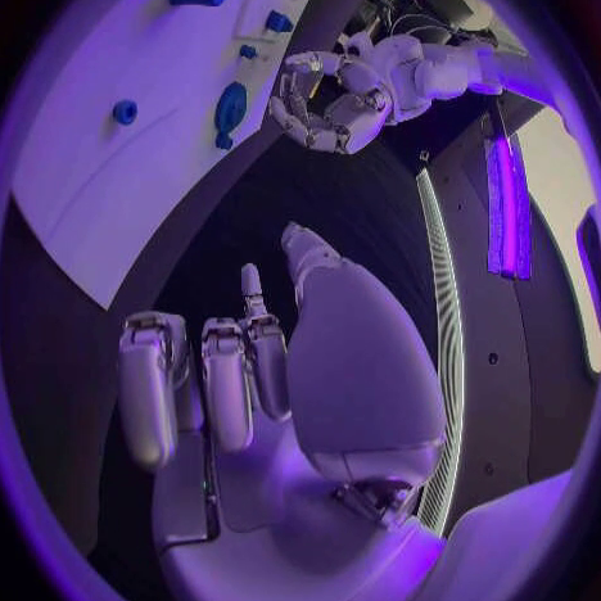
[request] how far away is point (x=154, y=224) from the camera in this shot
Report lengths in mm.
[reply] I'd estimate 155mm.
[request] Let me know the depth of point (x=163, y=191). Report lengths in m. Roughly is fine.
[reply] Close to 0.15m.
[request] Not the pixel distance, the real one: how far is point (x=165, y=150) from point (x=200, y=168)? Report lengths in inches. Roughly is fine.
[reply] Roughly 4in in a straight line.
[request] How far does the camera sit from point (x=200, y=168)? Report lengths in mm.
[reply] It's roughly 198mm from the lens.
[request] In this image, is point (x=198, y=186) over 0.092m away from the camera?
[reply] yep
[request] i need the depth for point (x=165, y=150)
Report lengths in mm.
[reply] 114mm from the camera.
